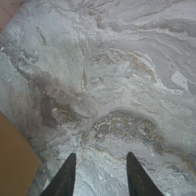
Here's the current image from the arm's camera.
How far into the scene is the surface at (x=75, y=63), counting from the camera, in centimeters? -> 28.4 cm.
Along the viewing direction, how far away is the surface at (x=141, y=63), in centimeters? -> 21.9 cm.
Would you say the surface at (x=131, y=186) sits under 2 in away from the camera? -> No.
